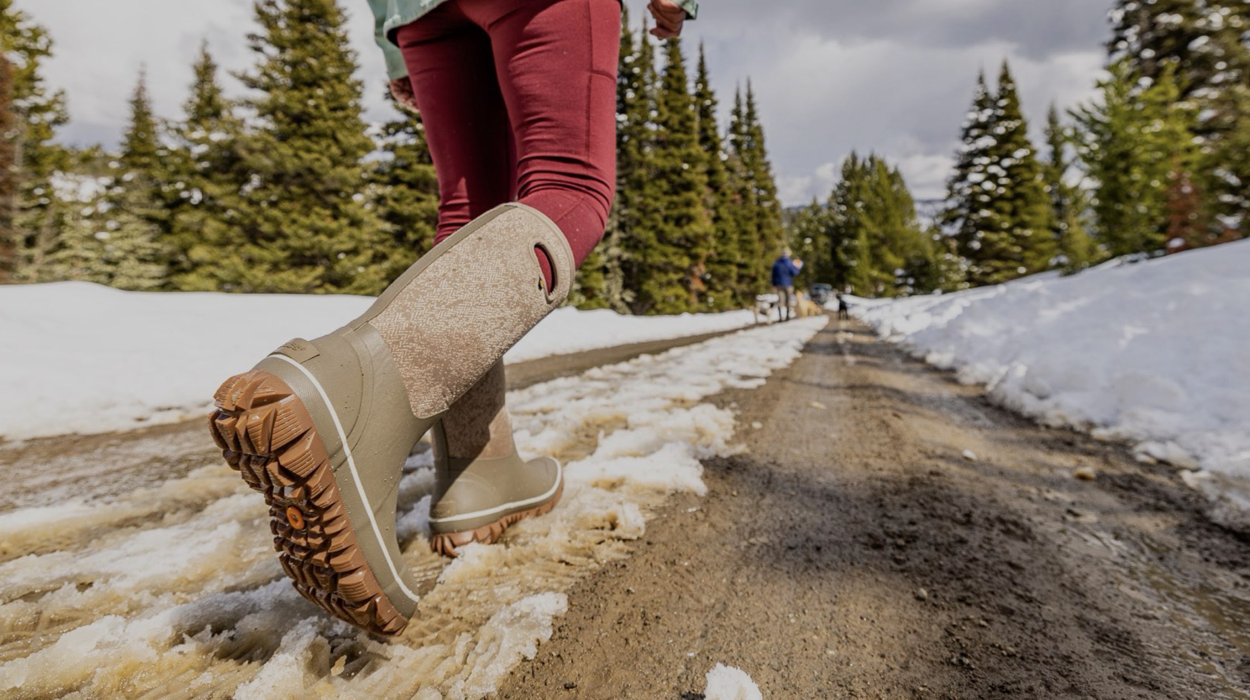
Please determine how far apart the second boot at pixel 485,471 and the brown lug tread sole at pixel 299,498 are. (in millimeters) Leave out the unit.
308
